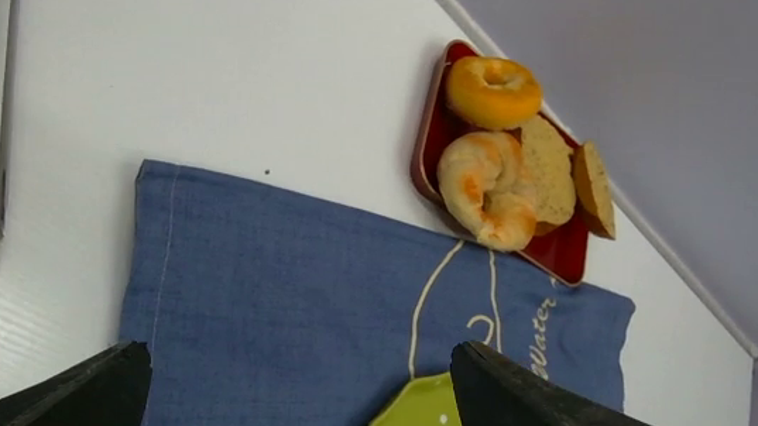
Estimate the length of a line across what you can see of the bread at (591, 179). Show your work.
Actual size ≈ 9.5 cm
Edge pixels: (583, 147), (605, 237)
Size in pixels = √((605 − 583)² + (237 − 147)²) = 93 px
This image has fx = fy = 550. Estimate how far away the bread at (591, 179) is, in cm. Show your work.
Depth = focal length × actual size / size in pixels = 550 × 9.5 / 93 = 56.2 cm
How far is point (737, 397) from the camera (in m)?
0.775
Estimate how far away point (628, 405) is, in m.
0.605
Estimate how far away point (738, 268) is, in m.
0.717
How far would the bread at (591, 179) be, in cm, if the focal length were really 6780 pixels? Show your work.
Depth = focal length × actual size / size in pixels = 6780 × 9.5 / 93 = 692.6 cm
